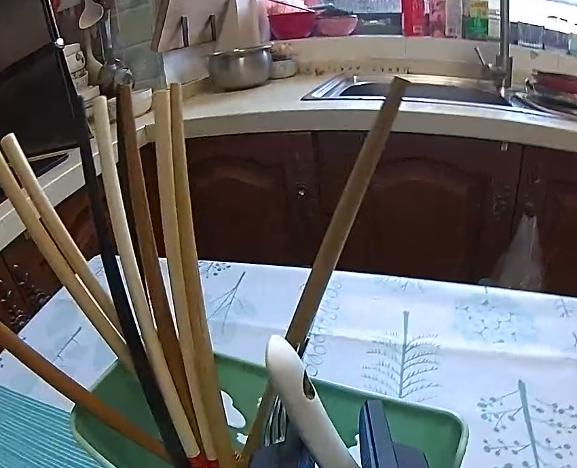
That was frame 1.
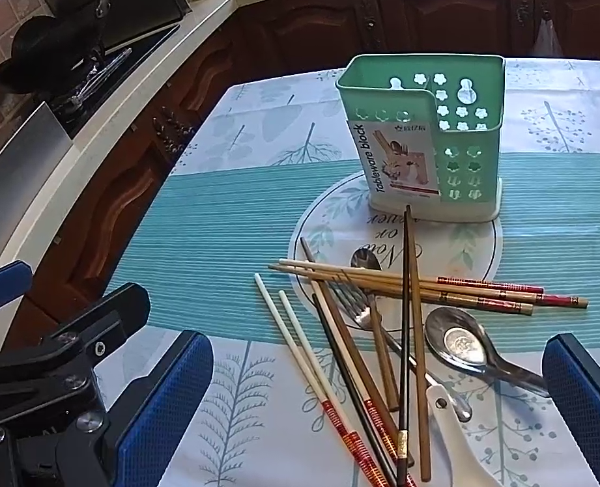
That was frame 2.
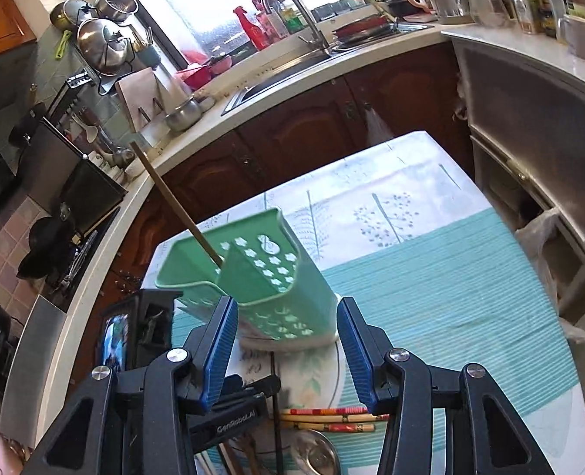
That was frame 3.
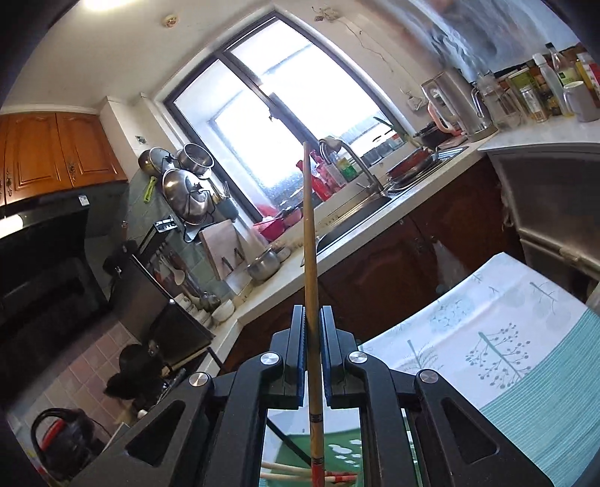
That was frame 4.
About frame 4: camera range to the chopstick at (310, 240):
12.7 centimeters.
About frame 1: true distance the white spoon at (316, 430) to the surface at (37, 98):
83.8 centimeters.
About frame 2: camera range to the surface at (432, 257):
29.9 centimeters.
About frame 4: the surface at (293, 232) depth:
123.3 centimeters.
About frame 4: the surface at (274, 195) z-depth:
137.8 centimeters.
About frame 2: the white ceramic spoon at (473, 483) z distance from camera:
18.9 centimeters.
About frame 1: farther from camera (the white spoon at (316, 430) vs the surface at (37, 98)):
The surface at (37, 98).
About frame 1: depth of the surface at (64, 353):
32.5 centimeters.
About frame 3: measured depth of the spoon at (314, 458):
17.4 centimeters.
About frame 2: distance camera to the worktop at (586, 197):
28.0 centimeters.
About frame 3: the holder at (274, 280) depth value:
27.5 centimeters.
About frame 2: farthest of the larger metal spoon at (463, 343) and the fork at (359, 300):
The fork.
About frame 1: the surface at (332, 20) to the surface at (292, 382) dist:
121.4 centimeters.
